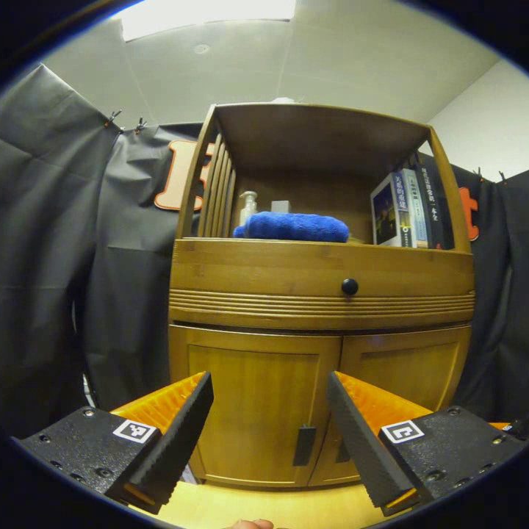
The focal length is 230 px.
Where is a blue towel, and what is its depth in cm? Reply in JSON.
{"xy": [290, 226], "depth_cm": 36.7}
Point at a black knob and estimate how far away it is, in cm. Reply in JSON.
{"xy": [349, 285], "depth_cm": 31.1}
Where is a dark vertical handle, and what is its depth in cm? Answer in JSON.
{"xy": [306, 432], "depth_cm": 30.4}
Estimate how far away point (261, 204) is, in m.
0.72
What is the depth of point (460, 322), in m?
0.30
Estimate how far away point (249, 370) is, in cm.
33.5
